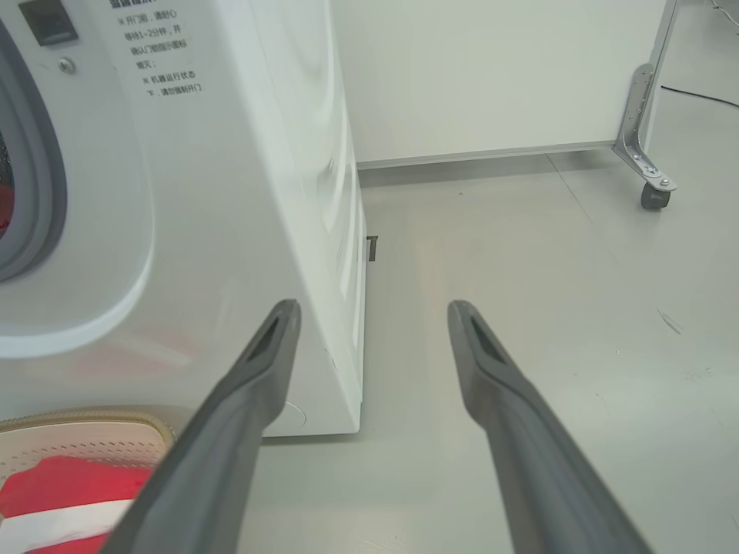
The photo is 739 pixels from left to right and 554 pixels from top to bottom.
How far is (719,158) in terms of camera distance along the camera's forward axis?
0.840 metres

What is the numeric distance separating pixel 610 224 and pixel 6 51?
2.720 feet

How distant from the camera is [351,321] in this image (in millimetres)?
446

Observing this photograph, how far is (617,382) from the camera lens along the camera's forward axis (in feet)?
1.590

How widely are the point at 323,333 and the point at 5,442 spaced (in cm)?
36.7

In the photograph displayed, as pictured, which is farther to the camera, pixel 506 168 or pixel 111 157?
pixel 506 168

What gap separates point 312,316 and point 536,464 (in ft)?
0.786

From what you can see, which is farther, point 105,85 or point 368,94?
point 368,94

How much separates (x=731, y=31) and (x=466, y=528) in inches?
84.64

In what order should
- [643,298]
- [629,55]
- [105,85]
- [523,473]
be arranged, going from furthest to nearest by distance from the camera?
[629,55], [643,298], [105,85], [523,473]

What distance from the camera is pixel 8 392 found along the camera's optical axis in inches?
14.57

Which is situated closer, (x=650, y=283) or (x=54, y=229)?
(x=54, y=229)

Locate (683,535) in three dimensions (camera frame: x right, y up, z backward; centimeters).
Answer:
(29.9, -24.7, -35.5)

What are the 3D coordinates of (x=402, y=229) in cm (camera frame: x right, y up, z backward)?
(6.6, 9.5, -76.7)

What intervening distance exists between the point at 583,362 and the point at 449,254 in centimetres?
28.0

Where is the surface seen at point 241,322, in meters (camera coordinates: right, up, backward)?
(-0.101, -0.035, -0.296)

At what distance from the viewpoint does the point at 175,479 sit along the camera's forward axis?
5.6cm

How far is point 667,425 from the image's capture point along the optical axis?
438 millimetres

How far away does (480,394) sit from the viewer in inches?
3.29

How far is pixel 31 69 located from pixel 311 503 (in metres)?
0.436

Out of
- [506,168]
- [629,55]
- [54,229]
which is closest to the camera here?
[54,229]

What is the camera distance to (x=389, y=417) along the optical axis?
0.476 metres

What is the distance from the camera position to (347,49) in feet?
2.220
